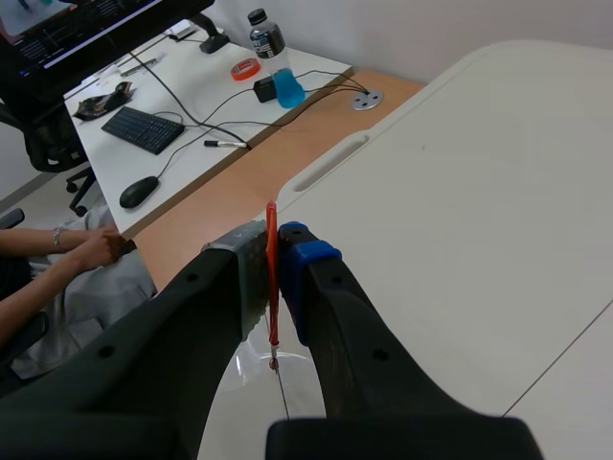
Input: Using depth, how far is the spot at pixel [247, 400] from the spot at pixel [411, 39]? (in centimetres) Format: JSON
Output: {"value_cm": 74.7}
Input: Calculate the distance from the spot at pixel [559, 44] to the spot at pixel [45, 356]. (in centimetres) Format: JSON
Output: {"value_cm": 116.8}
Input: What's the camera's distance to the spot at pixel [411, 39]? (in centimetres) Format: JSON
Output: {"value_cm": 75.9}
